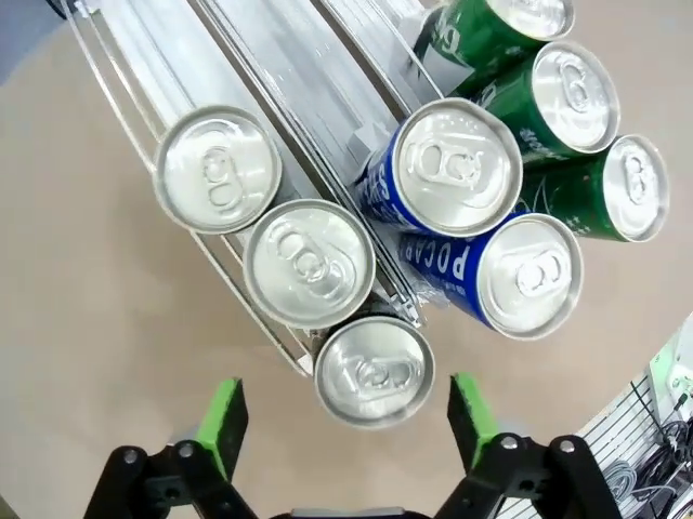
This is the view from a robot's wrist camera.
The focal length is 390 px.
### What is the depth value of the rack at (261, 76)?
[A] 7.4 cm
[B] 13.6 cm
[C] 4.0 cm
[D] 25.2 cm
[D]

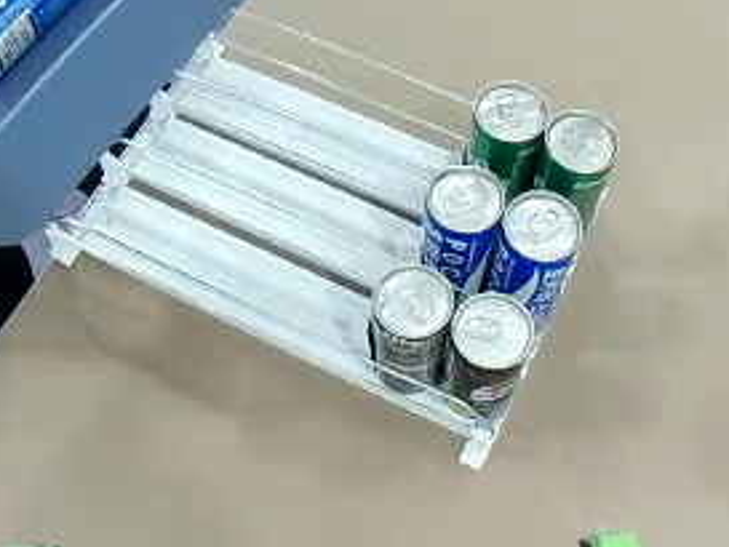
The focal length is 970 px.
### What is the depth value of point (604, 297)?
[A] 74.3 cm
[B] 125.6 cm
[A]

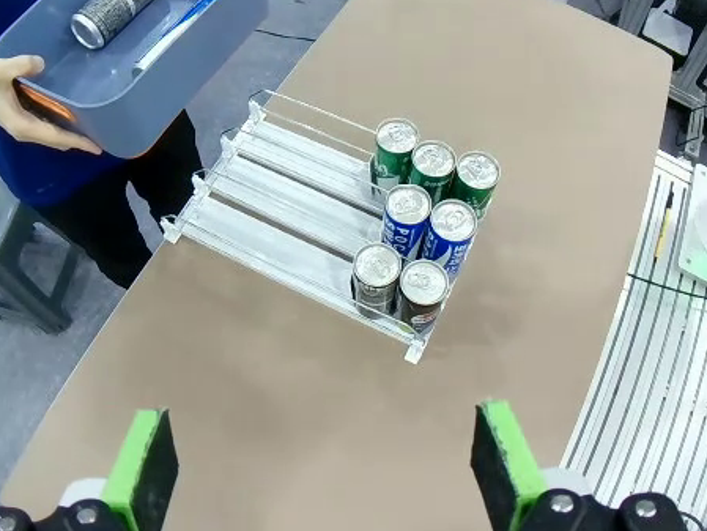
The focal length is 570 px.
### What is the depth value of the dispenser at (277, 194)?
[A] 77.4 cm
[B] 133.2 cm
[A]

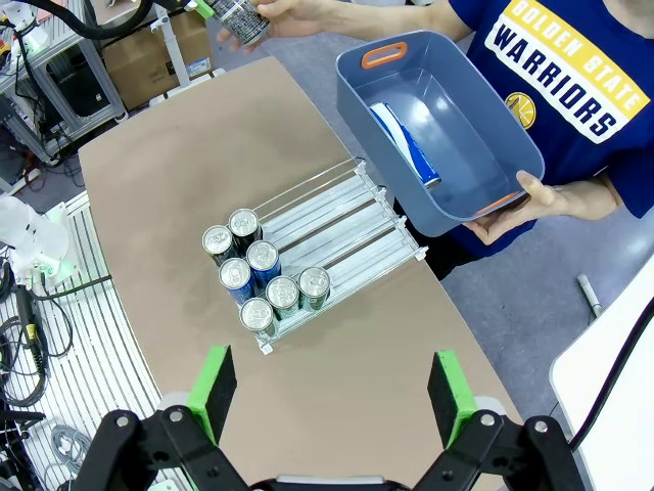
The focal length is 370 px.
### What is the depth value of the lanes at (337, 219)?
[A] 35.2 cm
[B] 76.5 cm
[B]

